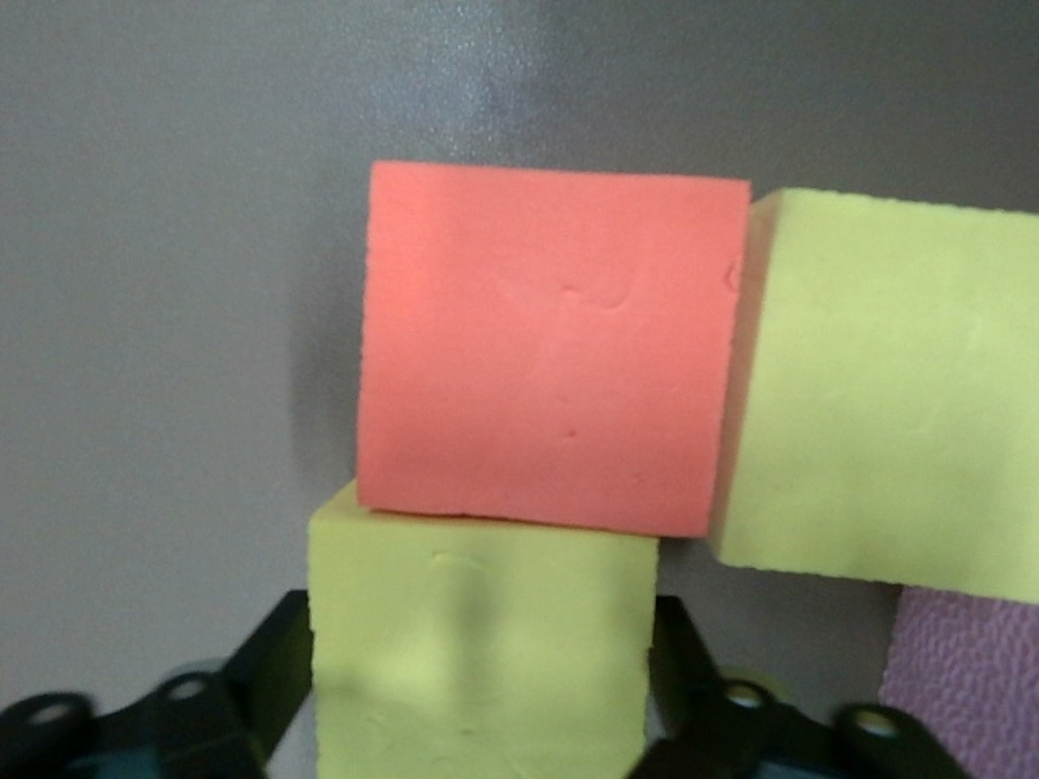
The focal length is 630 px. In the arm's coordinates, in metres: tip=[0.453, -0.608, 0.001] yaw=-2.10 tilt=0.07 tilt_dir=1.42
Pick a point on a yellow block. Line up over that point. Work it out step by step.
Yellow block: at (479, 651)
Going straight down, the gripper lands at: (485, 634)
Offset right in the image ≈ 0.005 m
Offset up in the image ≈ 0.021 m (measured parallel to the ground, though from here the point appears below the landing spot)
Image right, in the arm's axes = (cos(yaw), sin(yaw)) = (cos(-2.10), sin(-2.10)) = (-0.505, -0.863)
Image up, in the arm's axes = (-sin(yaw), cos(yaw)) = (0.863, -0.505)
Move = offset right · image right + offset up · image up = 0.005 · (-0.505, -0.863) + 0.021 · (0.863, -0.505) = (0.016, -0.015) m
Target = tip + move = (0.453, -0.608) + (0.016, -0.015) = (0.469, -0.623) m
Distance to move = √(0.016² + (-0.015)²) = 0.022 m
Lined up to begin with (within 0.02 m)? 0.022 ≥ 0.02, so no
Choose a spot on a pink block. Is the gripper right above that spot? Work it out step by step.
Pink block: at (966, 684)
Going straight down, the gripper lands at: (485, 634)
Offset right in the image ≈ 0.110 m
Offset up in the image ≈ 0.000 m
Image right, in the arm's axes = (cos(yaw), sin(yaw)) = (cos(-2.10), sin(-2.10)) = (-0.505, -0.863)
Image up, in the arm's axes = (-sin(yaw), cos(yaw)) = (0.863, -0.505)
Move = offset right · image right + offset up · image up = 0.110 · (-0.505, -0.863) + 0.000 · (0.863, -0.505) = (-0.056, -0.095) m
Target = tip + move = (0.453, -0.608) + (-0.056, -0.095) = (0.397, -0.703) m
Distance to move = √((-0.056)² + (-0.095)²) = 0.110 m
Lined up (within 0.02 m)? 0.110 ≥ 0.02, so no
